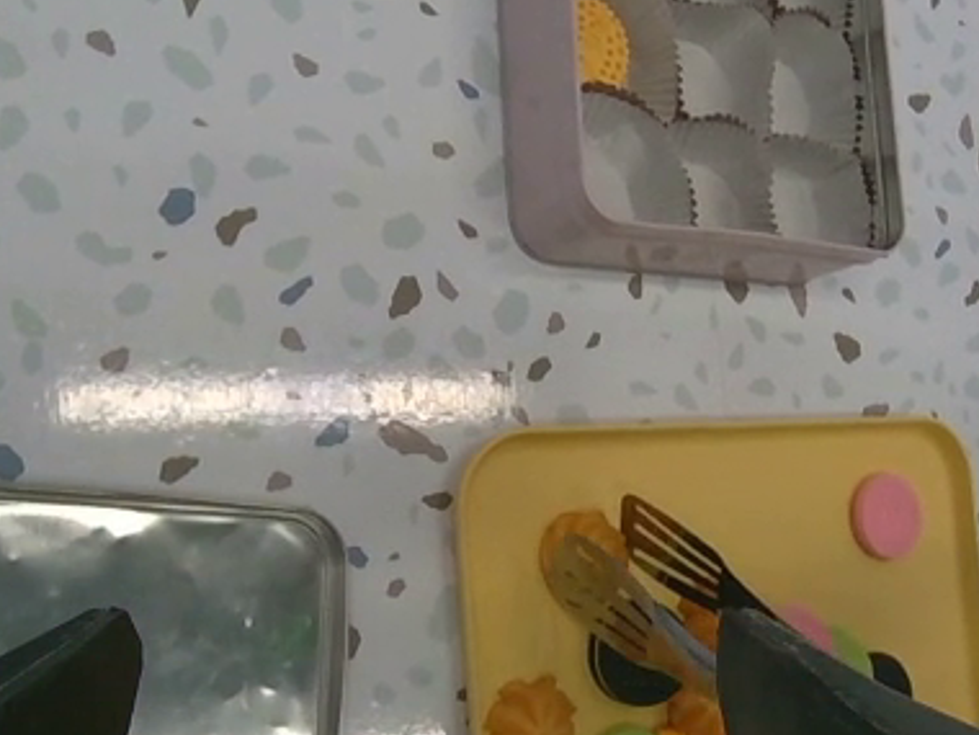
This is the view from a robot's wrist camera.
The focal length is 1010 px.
If you stood beside the camera facing the same way as the lens, which side is the yellow plastic tray seen at (761,491) on, left or right? right
If one arm comes in from the left edge of the photo and another from the right, which arm is nearer to the yellow plastic tray seen at (761,491), right or left? right
